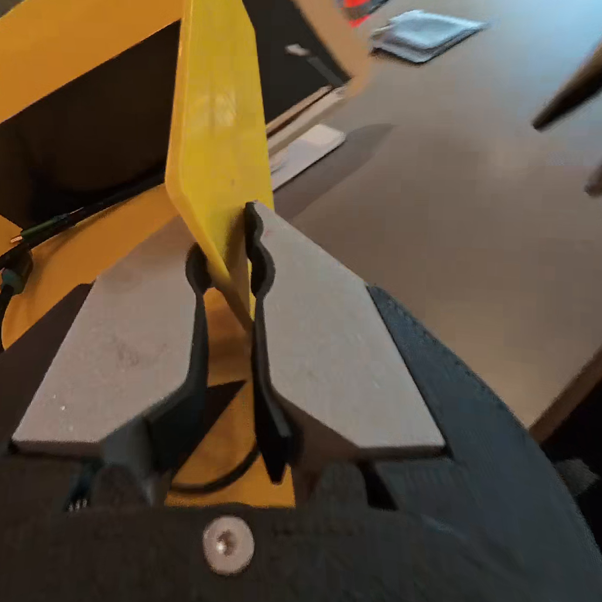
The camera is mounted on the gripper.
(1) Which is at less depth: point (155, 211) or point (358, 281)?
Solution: Point (358, 281) is closer.
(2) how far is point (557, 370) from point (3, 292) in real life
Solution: That's roughly 0.36 metres.
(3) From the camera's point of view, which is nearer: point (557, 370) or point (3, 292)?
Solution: The closer one is point (3, 292).
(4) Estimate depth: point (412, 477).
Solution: Around 0.07 metres.
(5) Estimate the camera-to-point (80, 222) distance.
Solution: 0.25 metres.
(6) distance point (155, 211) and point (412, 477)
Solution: That's roughly 0.21 metres.
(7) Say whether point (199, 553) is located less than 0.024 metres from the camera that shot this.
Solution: no
